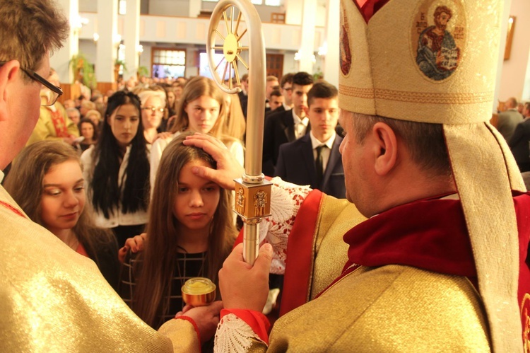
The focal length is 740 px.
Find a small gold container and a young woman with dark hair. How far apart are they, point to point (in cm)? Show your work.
Small gold container: at (198, 291), depth ≈ 157.1 cm
Young woman with dark hair: at (179, 235), depth ≈ 206.1 cm
Gap across the image ≈ 12.9 cm
Depth gap = 206.1 − 157.1 = 49.0 cm
Straight-line distance = √(gap across the image² + depth gap²) = √(12.9² + 49.0²) = 50.7 cm
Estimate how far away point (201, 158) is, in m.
2.010
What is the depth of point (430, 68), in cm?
124.4
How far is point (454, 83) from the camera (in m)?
1.247
